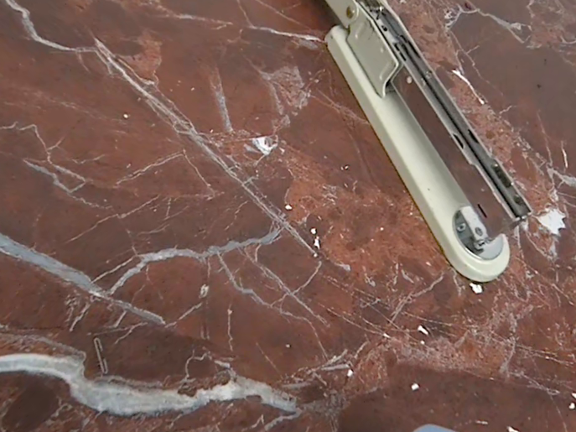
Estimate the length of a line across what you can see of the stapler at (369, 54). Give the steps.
Actual size ≈ 4.0 cm
Endpoints: (341, 71), (407, 32)
Size in the image = √((407 − 341)² + (71 − 32)²) = 77 px
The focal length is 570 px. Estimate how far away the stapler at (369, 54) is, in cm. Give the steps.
Distance from the camera = focal length × actual size / size in the image = 570 × 4.0 / 77 = 29.6 cm
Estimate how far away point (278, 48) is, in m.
0.309
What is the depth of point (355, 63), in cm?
31.2
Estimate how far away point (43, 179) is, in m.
0.229
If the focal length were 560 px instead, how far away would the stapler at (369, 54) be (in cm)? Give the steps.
Distance from the camera = focal length × actual size / size in the image = 560 × 4.0 / 77 = 29.1 cm
